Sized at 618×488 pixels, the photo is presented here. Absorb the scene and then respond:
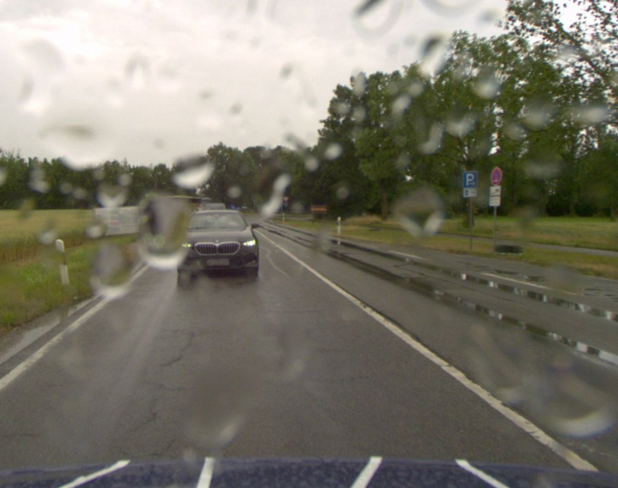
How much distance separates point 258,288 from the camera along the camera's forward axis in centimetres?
997

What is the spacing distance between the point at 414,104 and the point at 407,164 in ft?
16.2

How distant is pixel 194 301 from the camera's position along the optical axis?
28.0ft

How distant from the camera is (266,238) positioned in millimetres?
24225

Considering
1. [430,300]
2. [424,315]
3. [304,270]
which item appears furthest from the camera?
[304,270]

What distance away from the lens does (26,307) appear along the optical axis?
6918 millimetres

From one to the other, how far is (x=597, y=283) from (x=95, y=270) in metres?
12.1

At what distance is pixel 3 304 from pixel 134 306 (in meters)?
2.12

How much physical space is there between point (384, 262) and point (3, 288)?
10.4m

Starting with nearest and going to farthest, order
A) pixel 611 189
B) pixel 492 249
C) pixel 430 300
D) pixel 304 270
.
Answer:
pixel 430 300
pixel 304 270
pixel 492 249
pixel 611 189

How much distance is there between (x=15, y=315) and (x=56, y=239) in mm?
14498

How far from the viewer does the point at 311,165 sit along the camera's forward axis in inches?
2301

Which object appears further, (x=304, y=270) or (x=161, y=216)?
(x=161, y=216)

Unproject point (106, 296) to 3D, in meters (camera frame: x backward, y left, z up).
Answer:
(-8.93, 3.91, -1.02)

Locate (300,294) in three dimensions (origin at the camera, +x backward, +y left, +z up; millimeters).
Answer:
(-9388, 247, -917)

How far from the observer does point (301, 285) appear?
1029 cm

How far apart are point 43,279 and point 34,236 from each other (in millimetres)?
8816

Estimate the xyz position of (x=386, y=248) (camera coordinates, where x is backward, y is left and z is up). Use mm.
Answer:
(-20832, -2846, -107)

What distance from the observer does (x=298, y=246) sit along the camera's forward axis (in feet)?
65.6

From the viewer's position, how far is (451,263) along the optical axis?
15.8 metres

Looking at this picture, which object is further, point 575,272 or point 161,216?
point 161,216

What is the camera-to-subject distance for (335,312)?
7.77 m

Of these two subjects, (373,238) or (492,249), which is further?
(373,238)
